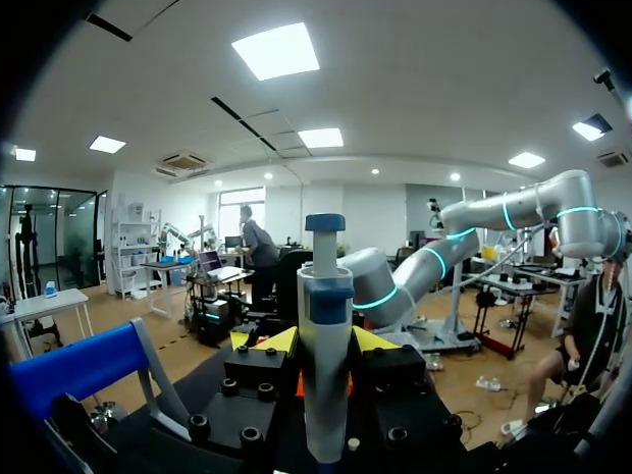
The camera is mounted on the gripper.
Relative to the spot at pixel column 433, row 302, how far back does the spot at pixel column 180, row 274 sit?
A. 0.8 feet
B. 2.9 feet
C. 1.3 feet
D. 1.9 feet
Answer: B. 2.9 feet
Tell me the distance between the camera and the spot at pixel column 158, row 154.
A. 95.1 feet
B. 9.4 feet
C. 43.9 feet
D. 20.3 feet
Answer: B. 9.4 feet
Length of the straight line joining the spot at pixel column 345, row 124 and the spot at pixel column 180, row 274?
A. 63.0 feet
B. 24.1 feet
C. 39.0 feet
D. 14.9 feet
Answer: D. 14.9 feet
